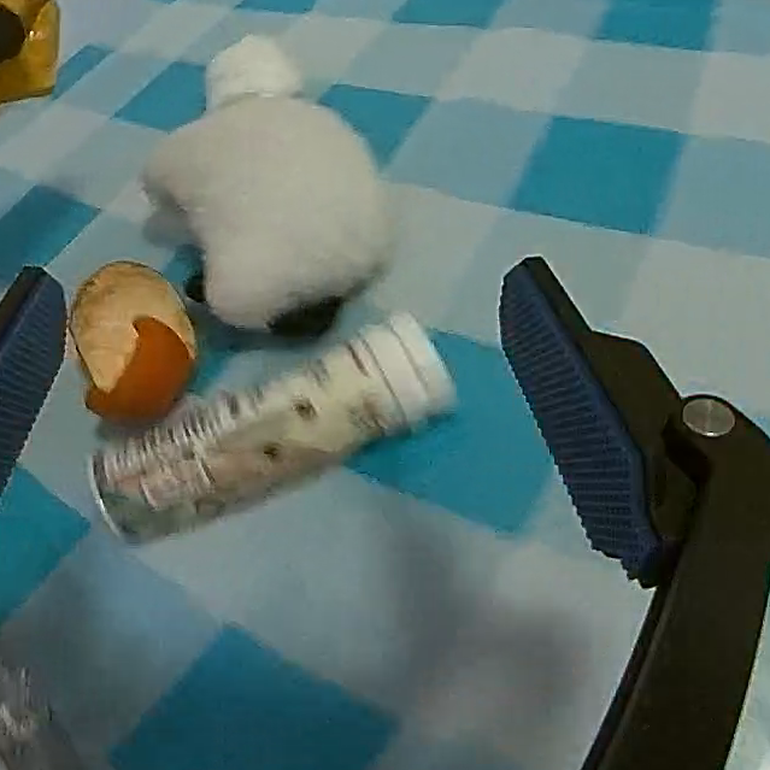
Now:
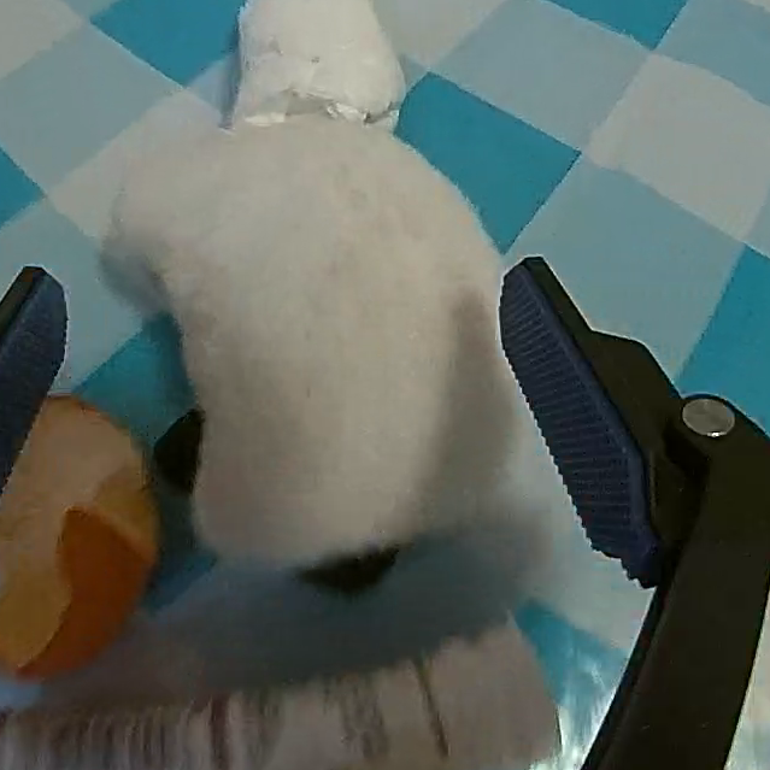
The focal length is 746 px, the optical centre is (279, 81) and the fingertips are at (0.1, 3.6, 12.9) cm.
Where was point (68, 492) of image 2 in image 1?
[136, 310]
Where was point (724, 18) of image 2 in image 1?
out of view
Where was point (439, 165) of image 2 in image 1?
[335, 112]
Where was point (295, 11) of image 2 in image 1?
[230, 58]
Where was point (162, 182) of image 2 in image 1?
[162, 146]
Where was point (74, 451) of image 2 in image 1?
[135, 290]
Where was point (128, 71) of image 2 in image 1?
[142, 135]
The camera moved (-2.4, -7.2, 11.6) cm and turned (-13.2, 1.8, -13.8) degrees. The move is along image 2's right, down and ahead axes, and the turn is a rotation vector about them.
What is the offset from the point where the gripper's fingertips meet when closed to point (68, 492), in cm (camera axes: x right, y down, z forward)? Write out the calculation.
In image 1: (136, 310)
Lens distortion: too large to triangulate
Estimated depth ≈ 11.7 cm
Right of the camera ≈ -3.9 cm
Down from the camera ≈ 7.5 cm
From the fingertips = (right, down, depth) - fingertips = (-3.9, 7.5, 11.7) - (0.1, 3.6, 12.9) = (-4.0, 3.9, -1.2) cm
If I closed now, would that point be between the fingertips? no
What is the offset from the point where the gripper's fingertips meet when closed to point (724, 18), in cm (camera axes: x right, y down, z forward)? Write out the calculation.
In image 1: out of view, so can't triangulate
Estimated depth ≈ 23.6 cm
Right of the camera ≈ 16.2 cm
Down from the camera ≈ -2.3 cm
From the fingertips = (right, down, depth) - fingertips = (16.2, -2.3, 23.6) - (0.1, 3.6, 12.9) = (16.1, -5.9, 10.7) cm
If I closed now, would that point be between the fingertips? no
